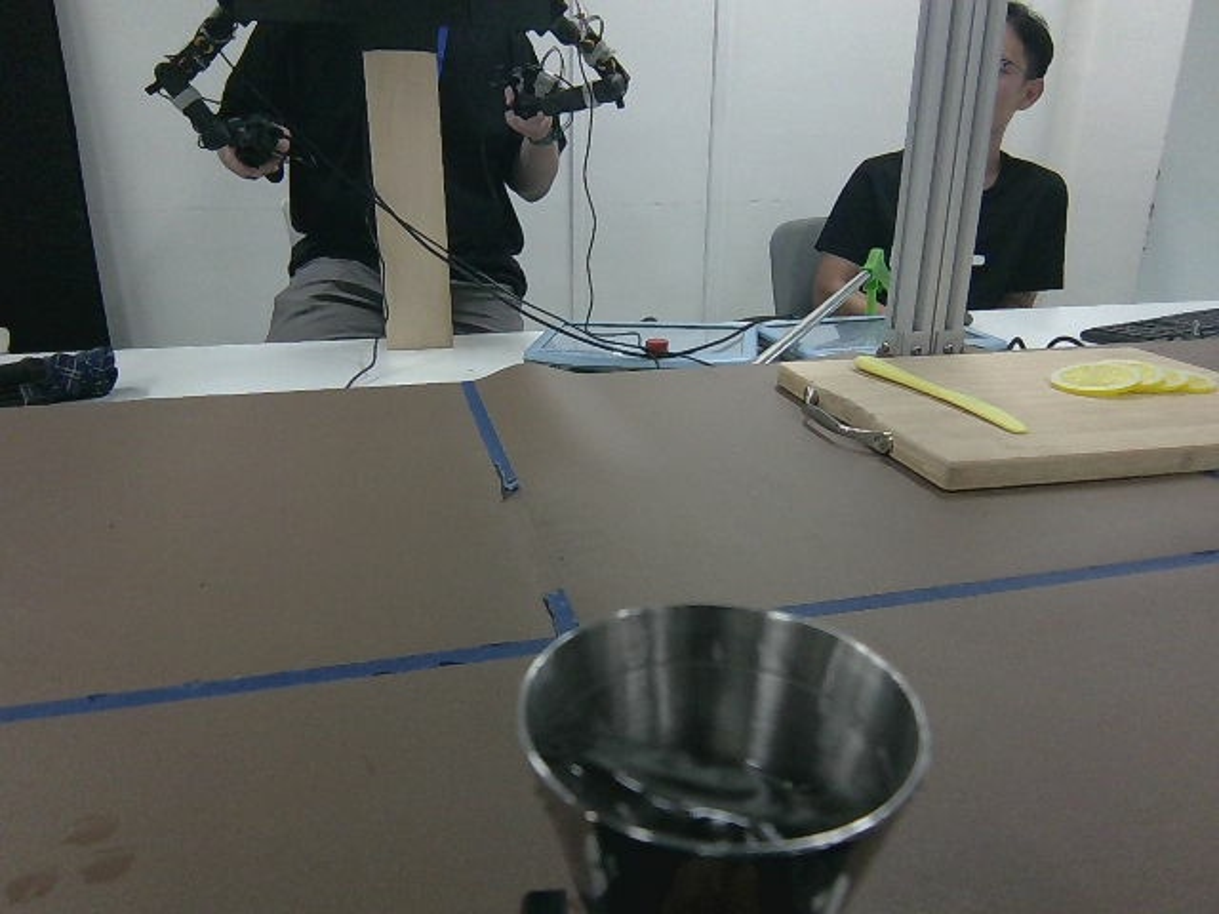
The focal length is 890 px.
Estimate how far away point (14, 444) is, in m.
0.553
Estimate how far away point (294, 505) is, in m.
0.466
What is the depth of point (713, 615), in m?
0.218
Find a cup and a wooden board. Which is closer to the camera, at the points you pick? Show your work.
Cup: at (726, 756), depth: about 20.5 cm
Wooden board: at (1136, 433), depth: about 53.2 cm
Compare the depths: 20.5 < 53.2
Closer to the camera: cup
